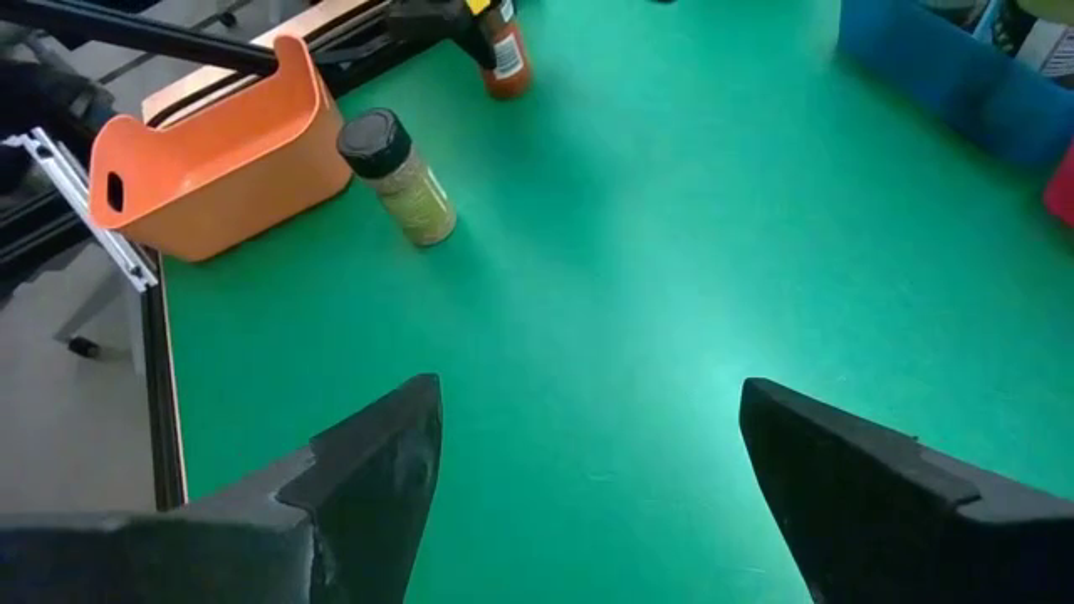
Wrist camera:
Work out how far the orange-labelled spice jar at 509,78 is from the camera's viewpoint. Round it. 47 centimetres.
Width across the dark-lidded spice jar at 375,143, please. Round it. Close to 4 centimetres.
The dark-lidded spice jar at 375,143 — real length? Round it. Around 11 centimetres, longest side.
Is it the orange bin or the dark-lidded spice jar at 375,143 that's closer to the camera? Closer: the dark-lidded spice jar
